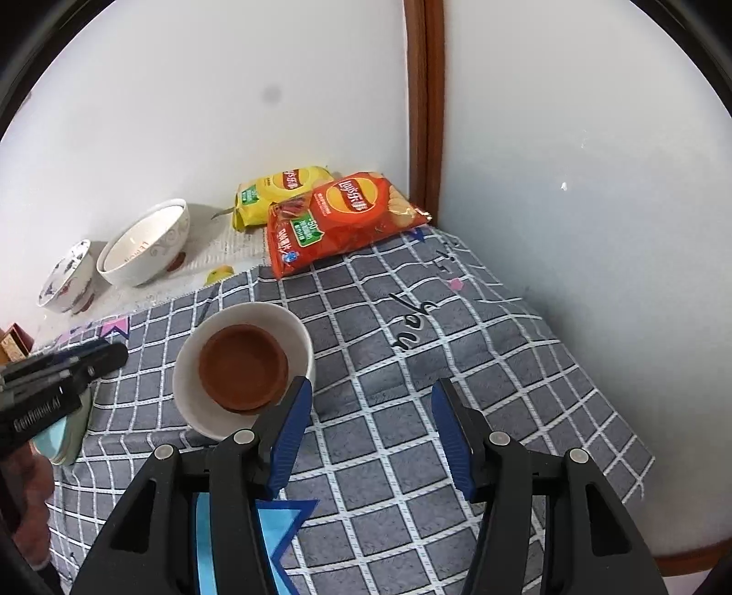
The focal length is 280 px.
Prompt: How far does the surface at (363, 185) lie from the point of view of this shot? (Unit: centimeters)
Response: 33.4 cm.

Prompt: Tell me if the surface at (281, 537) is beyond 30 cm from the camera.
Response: No.

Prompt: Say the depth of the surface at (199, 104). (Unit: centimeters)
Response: I'd estimate 31.2 cm.

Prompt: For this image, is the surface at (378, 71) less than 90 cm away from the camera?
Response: Yes.

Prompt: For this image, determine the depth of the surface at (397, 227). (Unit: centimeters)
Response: 33.9 cm from the camera.

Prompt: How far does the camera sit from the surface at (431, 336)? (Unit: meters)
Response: 0.247 m from the camera.

